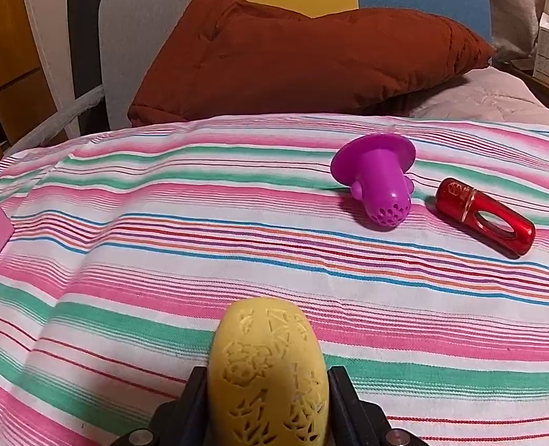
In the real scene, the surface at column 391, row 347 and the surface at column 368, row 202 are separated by 9 centimetres, point to point.
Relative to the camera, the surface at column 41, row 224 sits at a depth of 22 centimetres.
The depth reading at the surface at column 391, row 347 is 13 centimetres.
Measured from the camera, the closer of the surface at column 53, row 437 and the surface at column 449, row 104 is the surface at column 53, row 437.
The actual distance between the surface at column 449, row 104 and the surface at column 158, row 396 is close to 53 centimetres.
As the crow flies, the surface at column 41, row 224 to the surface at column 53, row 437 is 18 centimetres.
